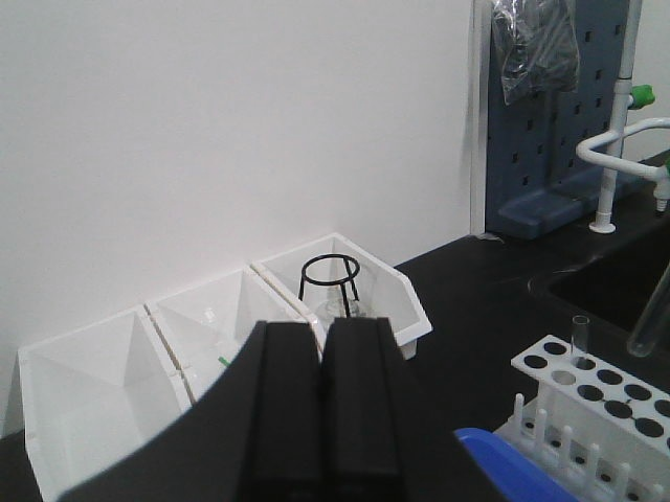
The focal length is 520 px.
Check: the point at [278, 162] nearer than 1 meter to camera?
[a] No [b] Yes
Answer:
[b]
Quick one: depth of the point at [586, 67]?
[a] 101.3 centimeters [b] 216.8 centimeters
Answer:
[a]
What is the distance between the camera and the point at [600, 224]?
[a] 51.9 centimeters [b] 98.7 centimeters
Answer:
[b]
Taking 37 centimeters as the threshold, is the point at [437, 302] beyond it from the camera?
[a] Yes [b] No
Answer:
[a]
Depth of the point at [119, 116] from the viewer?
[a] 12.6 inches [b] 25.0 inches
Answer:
[b]
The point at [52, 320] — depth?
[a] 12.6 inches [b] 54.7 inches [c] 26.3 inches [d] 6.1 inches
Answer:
[c]
